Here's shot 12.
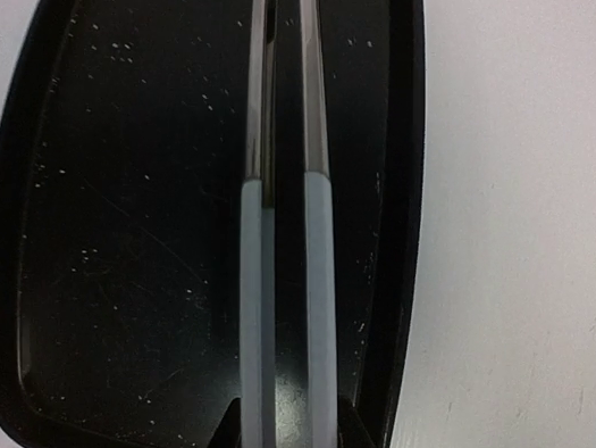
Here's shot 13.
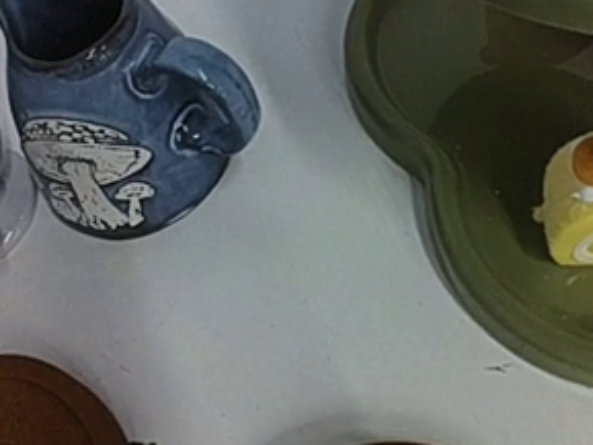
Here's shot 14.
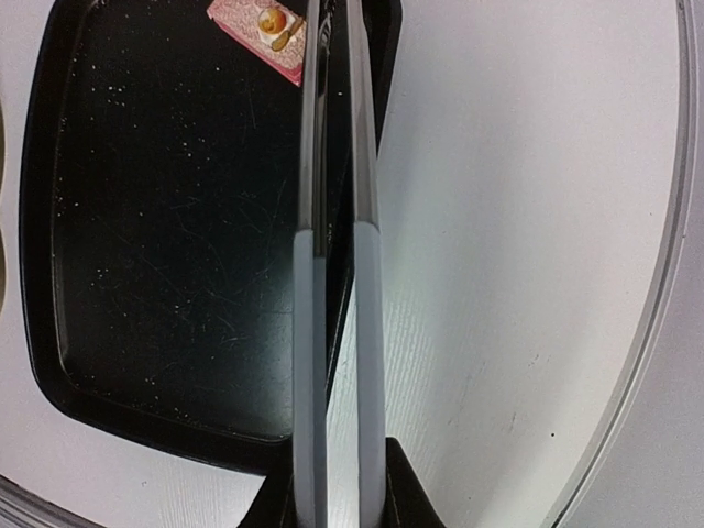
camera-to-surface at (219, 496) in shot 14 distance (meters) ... 0.28
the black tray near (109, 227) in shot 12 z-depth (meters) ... 0.20
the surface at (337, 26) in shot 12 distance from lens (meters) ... 0.21
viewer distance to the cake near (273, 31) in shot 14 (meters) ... 0.16
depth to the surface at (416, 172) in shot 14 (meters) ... 0.22
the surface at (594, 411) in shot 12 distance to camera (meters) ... 0.19
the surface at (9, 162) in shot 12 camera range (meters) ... 0.19
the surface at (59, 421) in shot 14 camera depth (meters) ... 0.27
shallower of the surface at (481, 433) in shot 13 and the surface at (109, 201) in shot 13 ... surface at (481, 433) in shot 13
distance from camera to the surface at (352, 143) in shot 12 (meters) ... 0.20
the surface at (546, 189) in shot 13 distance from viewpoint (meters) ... 0.24
